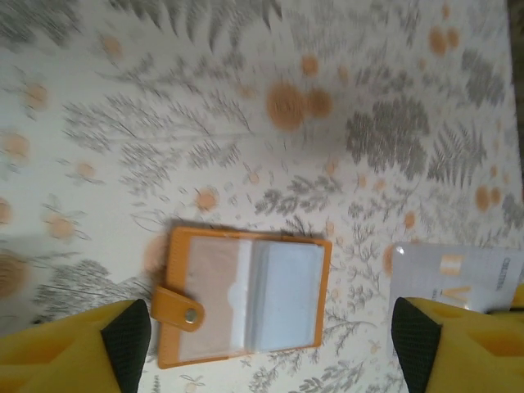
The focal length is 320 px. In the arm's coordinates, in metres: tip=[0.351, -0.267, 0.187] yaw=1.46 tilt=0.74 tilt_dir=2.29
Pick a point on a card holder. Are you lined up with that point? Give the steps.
Card holder: at (255, 286)
Where the gripper would land if it went straight down: (152, 258)
Gap right in the image: about 0.085 m
Gap up in the image: about -0.030 m
Image right, in the arm's axes = (cos(yaw), sin(yaw)) = (cos(1.46), sin(1.46)) = (0.111, 0.994)
Image up, in the arm's axes = (-sin(yaw), cos(yaw)) = (-0.994, 0.111)
Move = gap right * image right + gap up * image up = 0.085 * (0.111, 0.994) + (-0.030) * (-0.994, 0.111) = (0.039, 0.081) m
Goal = tip + move = (0.351, -0.267) + (0.039, 0.081) = (0.390, -0.186) m
Distance to move = sqrt(0.039^2 + 0.081^2) = 0.090 m
Lined up (within 0.02 m)? 0.090 >= 0.02, so no
